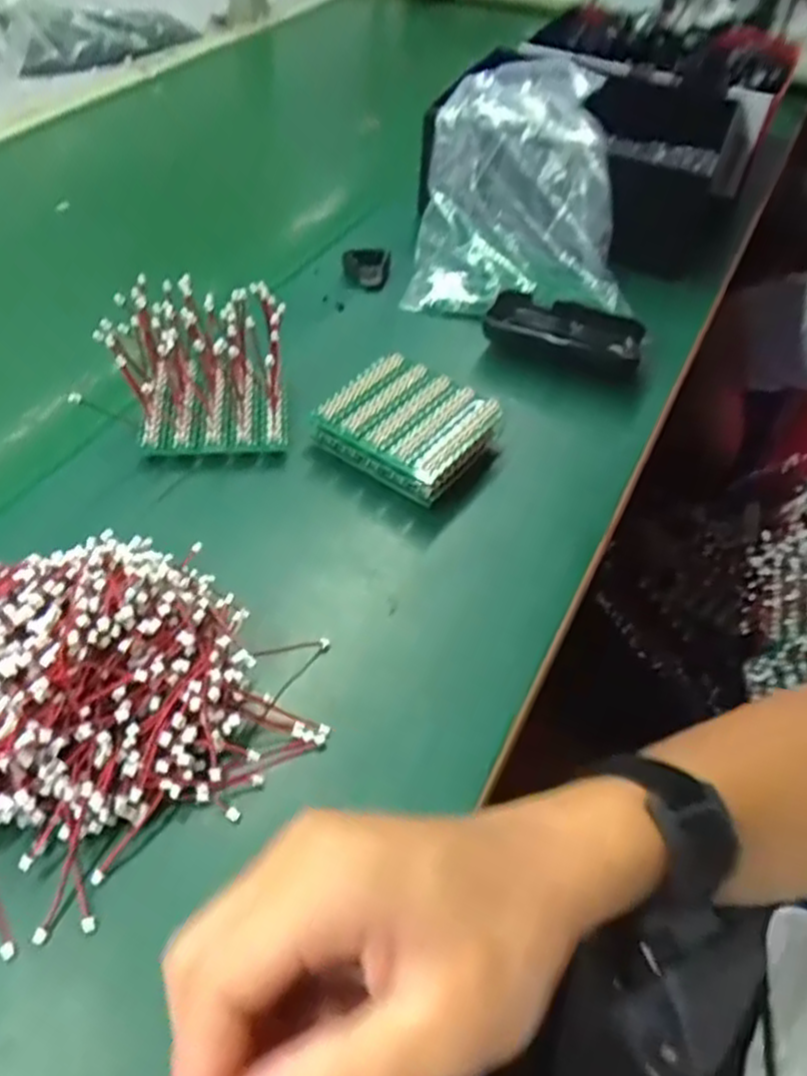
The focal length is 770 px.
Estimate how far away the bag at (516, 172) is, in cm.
59.8
